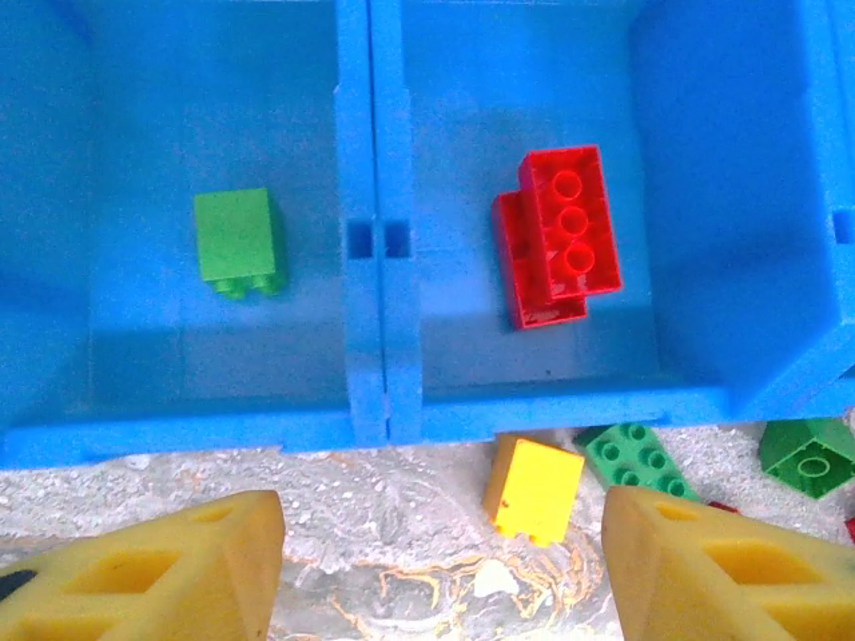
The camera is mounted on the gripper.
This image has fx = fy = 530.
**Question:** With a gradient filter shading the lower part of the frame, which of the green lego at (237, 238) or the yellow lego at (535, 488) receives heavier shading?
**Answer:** the yellow lego

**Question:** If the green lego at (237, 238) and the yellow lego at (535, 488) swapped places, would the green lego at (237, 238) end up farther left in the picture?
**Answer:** no

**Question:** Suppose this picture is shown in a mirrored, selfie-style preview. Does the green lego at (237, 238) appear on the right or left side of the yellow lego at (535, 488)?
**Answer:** right

